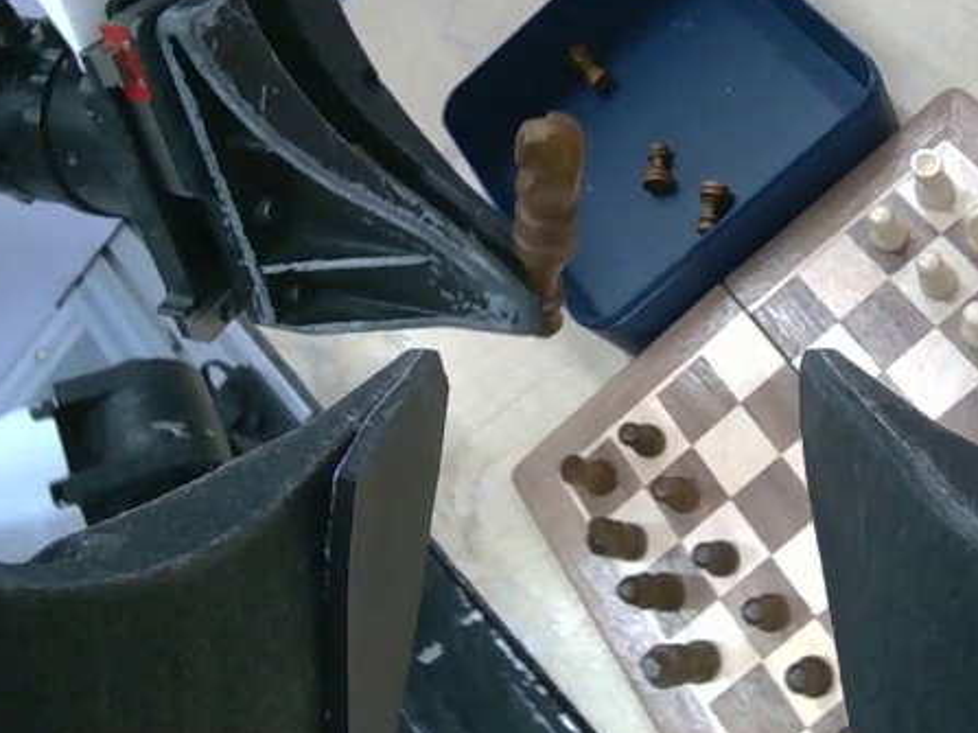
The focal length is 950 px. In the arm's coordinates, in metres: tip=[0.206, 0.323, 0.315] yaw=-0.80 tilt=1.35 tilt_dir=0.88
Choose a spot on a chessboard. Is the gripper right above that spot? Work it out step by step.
Chessboard: at (679, 456)
Going straight down, the gripper lands at: (936, 572)
Offset right in the picture ≈ -0.104 m
Offset up in the picture ≈ 0.055 m
Picture right, in the arm's axes = (cos(yaw), sin(yaw)) = (cos(-0.80), sin(-0.80)) = (0.697, -0.717)
Picture up, in the arm's axes = (-sin(yaw), cos(yaw)) = (0.717, 0.697)
Move = offset right · picture right + offset up · picture up = -0.104 · (0.697, -0.717) + 0.055 · (0.717, 0.697) = (-0.033, 0.113) m
Target = tip + move = (0.206, 0.323) + (-0.033, 0.113) = (0.173, 0.436) m
Length of the move = √((-0.033)² + 0.113²) = 0.118 m
Lined up (within 0.02 m)? 0.118 ≥ 0.02, so no
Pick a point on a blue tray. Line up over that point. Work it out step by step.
Blue tray: at (751, 88)
Going straight down, the gripper lands at: (936, 572)
Offset right in the picture ≈ -0.062 m
Offset up in the picture ≈ 0.254 m
Picture right, in the arm's axes = (cos(yaw), sin(yaw)) = (cos(-0.80), sin(-0.80)) = (0.697, -0.717)
Picture up, in the arm's axes = (-sin(yaw), cos(yaw)) = (0.717, 0.697)
Move = offset right · picture right + offset up · picture up = -0.062 · (0.697, -0.717) + 0.254 · (0.717, 0.697) = (0.139, 0.221) m
Target = tip + move = (0.206, 0.323) + (0.139, 0.221) = (0.345, 0.544) m
Length of the move = √(0.139² + 0.221²) = 0.261 m
Lined up already (within 0.02 m)? 0.261 ≥ 0.02, so no
